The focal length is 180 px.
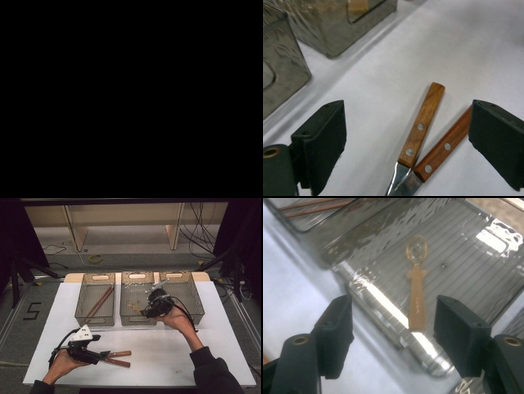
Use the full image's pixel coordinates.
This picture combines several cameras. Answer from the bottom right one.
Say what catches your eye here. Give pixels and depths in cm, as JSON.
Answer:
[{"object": "small amber plastic spoon", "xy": [417, 288], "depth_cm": 23.2}]

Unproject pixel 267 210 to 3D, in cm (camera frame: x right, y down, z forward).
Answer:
(-21.2, -14.4, 27.8)

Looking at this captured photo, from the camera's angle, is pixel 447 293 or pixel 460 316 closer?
pixel 460 316

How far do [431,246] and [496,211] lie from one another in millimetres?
121

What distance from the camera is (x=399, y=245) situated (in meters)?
0.263

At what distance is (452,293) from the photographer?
24.1 centimetres

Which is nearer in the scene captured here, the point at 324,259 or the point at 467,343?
the point at 467,343

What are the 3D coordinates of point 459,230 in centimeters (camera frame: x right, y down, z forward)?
(10.0, -10.0, 28.1)

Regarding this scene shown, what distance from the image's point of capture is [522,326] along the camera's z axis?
0.231m

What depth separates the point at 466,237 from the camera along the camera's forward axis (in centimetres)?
27.7

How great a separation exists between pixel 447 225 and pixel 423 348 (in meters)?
0.192

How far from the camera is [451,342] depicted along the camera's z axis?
8.8 cm

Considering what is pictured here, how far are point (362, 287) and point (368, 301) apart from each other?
21mm

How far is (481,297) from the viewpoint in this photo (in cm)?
24.2

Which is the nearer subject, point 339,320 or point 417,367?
point 339,320

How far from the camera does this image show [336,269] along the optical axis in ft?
0.799

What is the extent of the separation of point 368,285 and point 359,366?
10.3cm

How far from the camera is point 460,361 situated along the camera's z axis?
81mm
